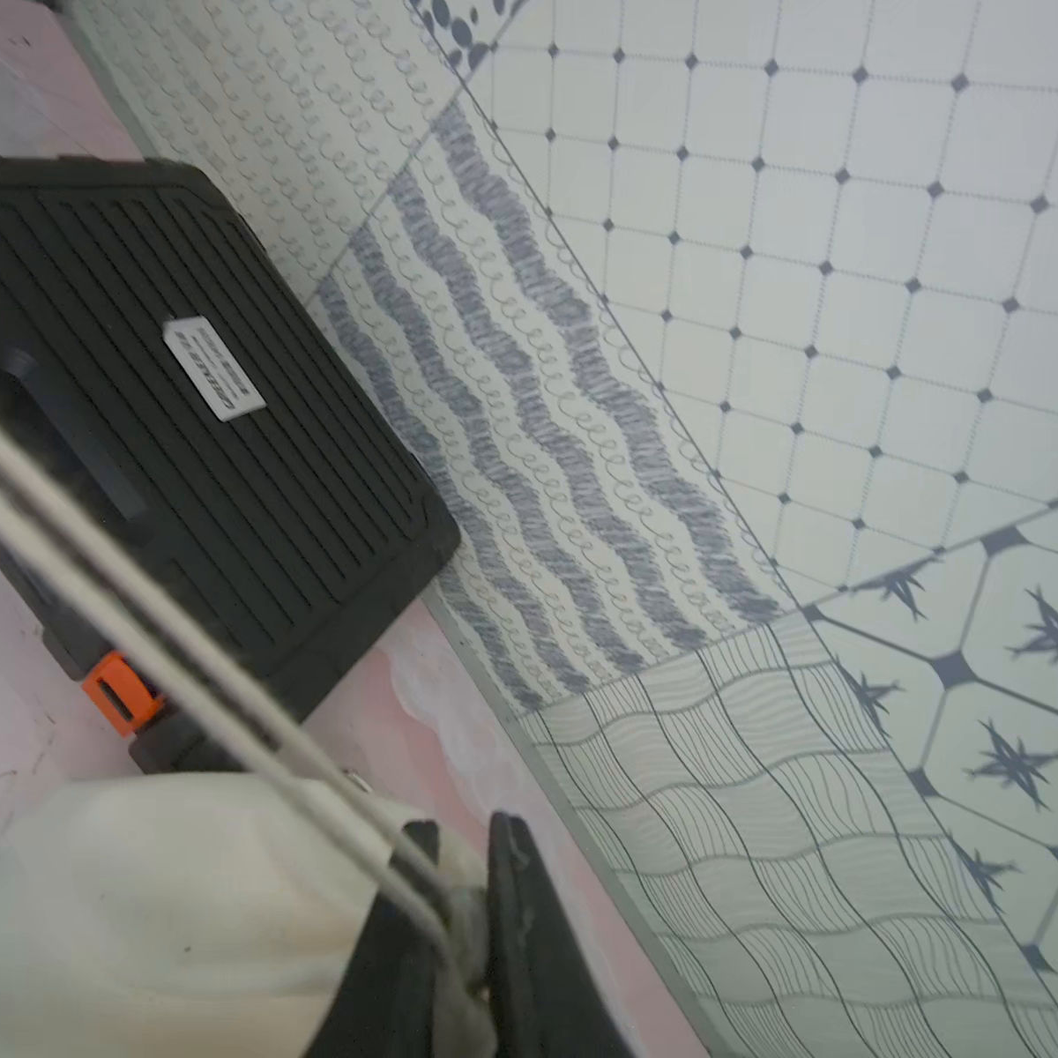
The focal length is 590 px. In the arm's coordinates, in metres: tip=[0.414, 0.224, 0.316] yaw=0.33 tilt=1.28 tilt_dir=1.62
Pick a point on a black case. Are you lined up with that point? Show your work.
Black case: pixel (281, 516)
Going straight down, the gripper lands at: (5, 974)
Gap right in the image: about 0.040 m
Gap up in the image: about 0.221 m
Image right, in the arm's axes = (cos(yaw), sin(yaw)) = (cos(0.33), sin(0.33)) = (0.946, 0.324)
Image up, in the arm's axes = (-sin(yaw), cos(yaw)) = (-0.324, 0.946)
Move = gap right * image right + gap up * image up = 0.040 * (0.946, 0.324) + 0.221 * (-0.324, 0.946) = (-0.034, 0.222) m
New position = tip + move = (0.414, 0.224) + (-0.034, 0.222) = (0.380, 0.446) m
Distance to move = sqrt((-0.034)^2 + 0.222^2) = 0.225 m
Lined up (within 0.02 m)? 0.225 >= 0.02, so no
